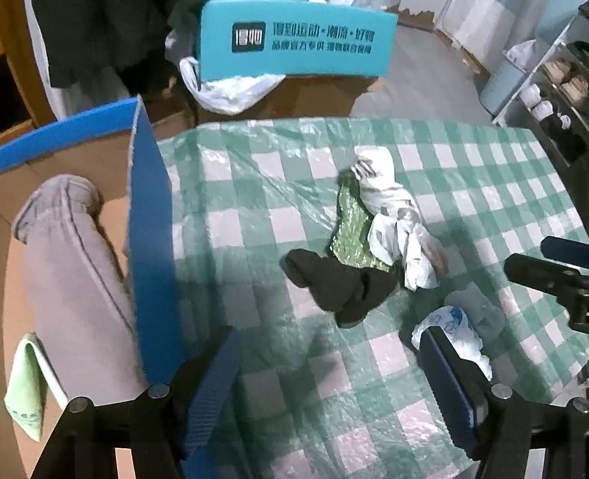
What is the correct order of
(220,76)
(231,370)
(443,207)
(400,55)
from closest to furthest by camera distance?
(231,370), (443,207), (220,76), (400,55)

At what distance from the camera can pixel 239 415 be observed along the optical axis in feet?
0.646

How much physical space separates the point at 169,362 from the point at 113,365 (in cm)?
5.2

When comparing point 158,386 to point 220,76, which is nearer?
point 158,386

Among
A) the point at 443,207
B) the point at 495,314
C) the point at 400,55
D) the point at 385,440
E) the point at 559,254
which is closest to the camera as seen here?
the point at 559,254

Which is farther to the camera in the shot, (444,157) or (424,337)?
(444,157)

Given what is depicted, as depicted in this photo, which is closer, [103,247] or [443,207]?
[103,247]

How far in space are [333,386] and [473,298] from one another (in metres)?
0.151

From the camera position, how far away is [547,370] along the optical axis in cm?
24.0

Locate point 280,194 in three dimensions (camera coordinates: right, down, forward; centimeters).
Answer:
(-1.4, -4.3, 29.4)

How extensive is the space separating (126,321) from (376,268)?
211 millimetres

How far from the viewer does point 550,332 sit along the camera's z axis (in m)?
0.269

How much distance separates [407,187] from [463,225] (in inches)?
3.40

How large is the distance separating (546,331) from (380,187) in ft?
0.937

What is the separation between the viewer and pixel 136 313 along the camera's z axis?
0.123m

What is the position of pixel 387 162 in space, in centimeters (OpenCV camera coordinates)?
(8.7, -7.4, 27.2)

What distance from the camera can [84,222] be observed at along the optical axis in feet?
0.685

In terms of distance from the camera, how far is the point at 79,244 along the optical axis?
0.197 meters

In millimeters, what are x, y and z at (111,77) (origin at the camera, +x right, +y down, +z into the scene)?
(-469, -402, 579)

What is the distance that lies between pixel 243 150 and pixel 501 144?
1.308ft

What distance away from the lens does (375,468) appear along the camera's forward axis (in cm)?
19.0

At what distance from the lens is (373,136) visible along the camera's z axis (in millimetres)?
340

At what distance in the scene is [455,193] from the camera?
34.5 centimetres
